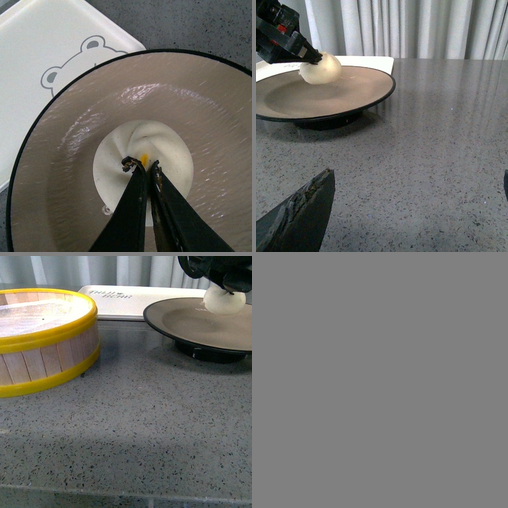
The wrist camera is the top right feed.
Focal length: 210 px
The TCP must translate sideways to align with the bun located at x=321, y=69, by 0.13 m left.
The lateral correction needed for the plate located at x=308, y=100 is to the left.
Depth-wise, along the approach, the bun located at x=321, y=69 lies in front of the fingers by 0.27 m.
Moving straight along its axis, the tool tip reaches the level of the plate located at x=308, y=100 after 0.26 m.
